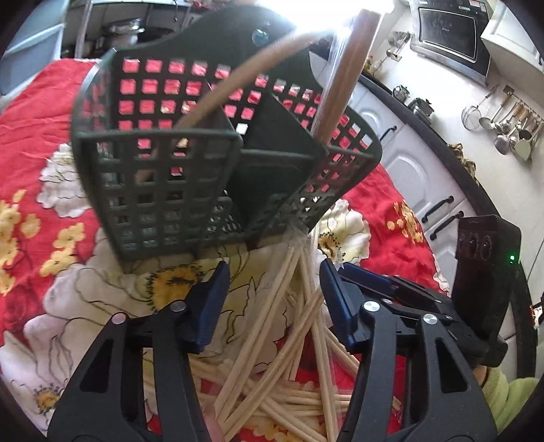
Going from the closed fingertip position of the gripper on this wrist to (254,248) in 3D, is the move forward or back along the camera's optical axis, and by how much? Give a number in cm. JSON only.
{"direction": "forward", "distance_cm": 3.1}

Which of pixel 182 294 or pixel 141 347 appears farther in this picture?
pixel 182 294

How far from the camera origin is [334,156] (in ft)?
0.376

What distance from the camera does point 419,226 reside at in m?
0.347

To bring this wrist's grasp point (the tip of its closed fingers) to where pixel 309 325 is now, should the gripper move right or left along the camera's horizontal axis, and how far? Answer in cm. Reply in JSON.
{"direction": "right", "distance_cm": 2.7}

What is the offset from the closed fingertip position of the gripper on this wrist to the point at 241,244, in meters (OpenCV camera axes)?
(-0.023, -0.013, 0.029)

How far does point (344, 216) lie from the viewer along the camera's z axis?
0.241 metres

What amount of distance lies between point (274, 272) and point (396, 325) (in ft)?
0.357

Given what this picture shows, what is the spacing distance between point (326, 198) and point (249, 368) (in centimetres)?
13.2

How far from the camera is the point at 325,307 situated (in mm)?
164

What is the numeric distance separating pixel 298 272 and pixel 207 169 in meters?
0.119

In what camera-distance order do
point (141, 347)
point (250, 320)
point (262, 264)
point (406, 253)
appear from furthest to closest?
point (406, 253) > point (262, 264) > point (250, 320) > point (141, 347)

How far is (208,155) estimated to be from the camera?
0.252 feet

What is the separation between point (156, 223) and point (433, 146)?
719 millimetres

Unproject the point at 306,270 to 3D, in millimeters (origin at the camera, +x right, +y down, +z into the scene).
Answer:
(28, 44, 165)

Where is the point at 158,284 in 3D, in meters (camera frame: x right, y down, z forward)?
(-0.068, 0.041, 0.110)

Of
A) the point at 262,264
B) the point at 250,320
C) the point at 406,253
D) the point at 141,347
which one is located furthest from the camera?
the point at 406,253

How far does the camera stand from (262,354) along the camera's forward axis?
0.395 feet

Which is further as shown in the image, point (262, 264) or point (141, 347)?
point (262, 264)

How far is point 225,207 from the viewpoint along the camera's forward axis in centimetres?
11.5

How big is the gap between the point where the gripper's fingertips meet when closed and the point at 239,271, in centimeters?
2.6

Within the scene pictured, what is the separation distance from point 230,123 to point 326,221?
17.4 cm

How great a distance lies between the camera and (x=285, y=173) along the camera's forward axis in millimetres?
117

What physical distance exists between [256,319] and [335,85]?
0.442ft

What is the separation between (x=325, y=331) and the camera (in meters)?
0.140

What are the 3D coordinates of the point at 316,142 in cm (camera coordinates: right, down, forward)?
(2.3, -3.9, 10.4)
